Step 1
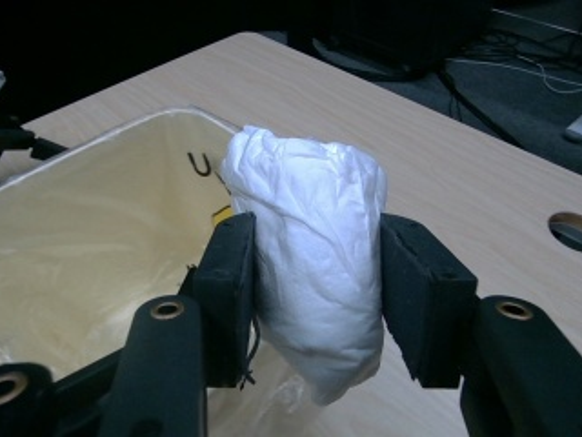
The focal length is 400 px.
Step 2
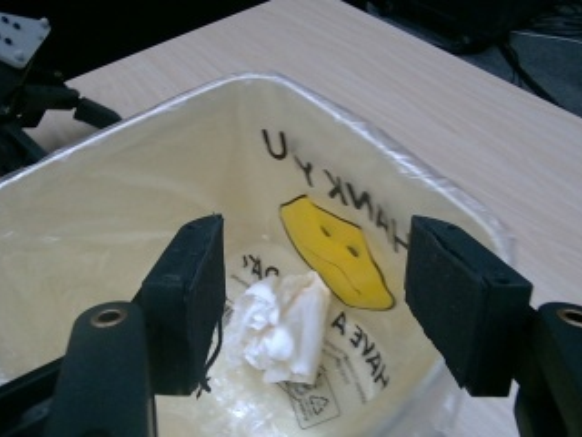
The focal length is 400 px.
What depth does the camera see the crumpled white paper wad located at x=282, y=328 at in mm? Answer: 230 millimetres
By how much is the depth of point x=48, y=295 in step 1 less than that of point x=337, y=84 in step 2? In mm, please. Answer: 196 millimetres
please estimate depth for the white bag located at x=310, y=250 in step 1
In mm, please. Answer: 92 millimetres
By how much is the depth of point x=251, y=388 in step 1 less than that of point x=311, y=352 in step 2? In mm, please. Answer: 60 millimetres
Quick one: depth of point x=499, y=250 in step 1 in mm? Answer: 353 millimetres
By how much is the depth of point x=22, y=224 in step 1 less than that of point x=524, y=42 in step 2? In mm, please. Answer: 1468 millimetres
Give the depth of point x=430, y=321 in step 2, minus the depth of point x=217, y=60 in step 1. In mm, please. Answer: -490 millimetres
